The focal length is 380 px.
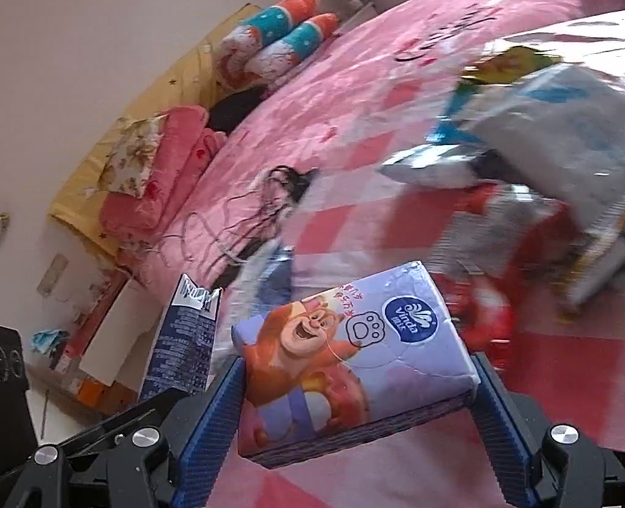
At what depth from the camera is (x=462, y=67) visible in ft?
1.22

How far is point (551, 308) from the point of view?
146 mm

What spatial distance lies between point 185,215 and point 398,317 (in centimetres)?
147.5

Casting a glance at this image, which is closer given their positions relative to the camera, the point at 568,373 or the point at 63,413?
the point at 568,373

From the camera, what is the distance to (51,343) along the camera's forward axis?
1.58 meters

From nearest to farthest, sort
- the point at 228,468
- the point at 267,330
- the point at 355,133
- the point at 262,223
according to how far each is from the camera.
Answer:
the point at 267,330
the point at 228,468
the point at 355,133
the point at 262,223

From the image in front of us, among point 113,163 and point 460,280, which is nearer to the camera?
point 460,280

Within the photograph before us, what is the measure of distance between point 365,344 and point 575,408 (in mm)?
93

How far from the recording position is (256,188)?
96.7 centimetres

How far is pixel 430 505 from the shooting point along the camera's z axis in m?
0.13

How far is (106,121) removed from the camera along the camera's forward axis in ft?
6.23

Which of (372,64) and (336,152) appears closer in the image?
(336,152)

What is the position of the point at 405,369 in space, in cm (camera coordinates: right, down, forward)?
(2.5, 3.2, 9.8)

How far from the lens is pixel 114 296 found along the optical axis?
1619mm

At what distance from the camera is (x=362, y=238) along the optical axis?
0.958 feet

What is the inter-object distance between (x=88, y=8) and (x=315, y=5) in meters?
1.48

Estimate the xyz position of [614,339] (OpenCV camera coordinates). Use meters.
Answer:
(0.122, 0.035, 0.114)

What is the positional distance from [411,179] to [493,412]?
0.19 meters

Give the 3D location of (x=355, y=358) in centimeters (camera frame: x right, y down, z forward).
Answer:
(1.2, 3.0, 10.4)

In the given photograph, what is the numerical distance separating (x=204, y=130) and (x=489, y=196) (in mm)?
1809

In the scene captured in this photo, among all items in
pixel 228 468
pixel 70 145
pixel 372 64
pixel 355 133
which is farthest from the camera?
pixel 70 145

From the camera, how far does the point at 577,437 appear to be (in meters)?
0.06

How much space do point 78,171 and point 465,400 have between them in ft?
7.43
